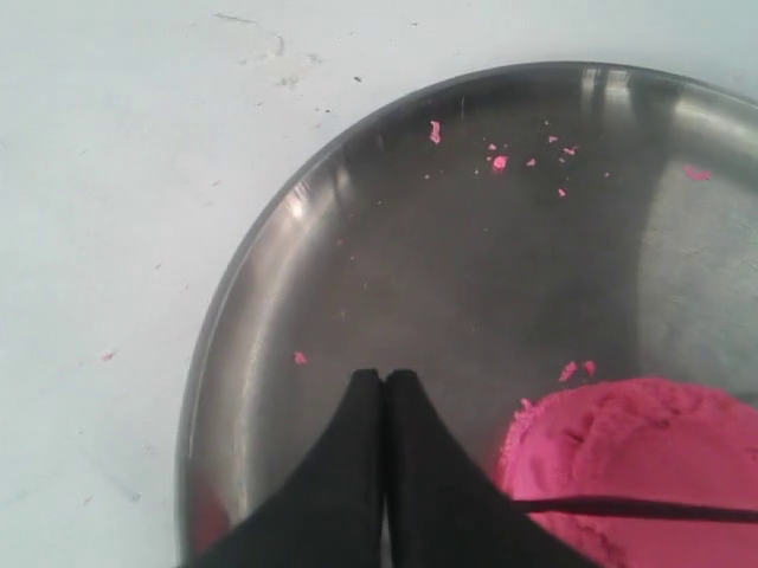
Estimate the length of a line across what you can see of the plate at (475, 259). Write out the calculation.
Physical span ≈ 12.2 cm
Edges: (406, 96), (499, 441)
Apparent span = √((499 - 406)² + (441 - 96)²) = 357 px
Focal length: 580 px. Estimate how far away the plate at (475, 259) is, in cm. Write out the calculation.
Distance = focal length · physical span / apparent span = 580 · 12.2 / 357 = 19.8 cm
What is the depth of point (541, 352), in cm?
18.2
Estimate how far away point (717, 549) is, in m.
0.125
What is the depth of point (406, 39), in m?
0.246
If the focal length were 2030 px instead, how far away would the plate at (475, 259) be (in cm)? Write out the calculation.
Distance = focal length · physical span / apparent span = 2030 · 12.2 / 357 = 69.4 cm
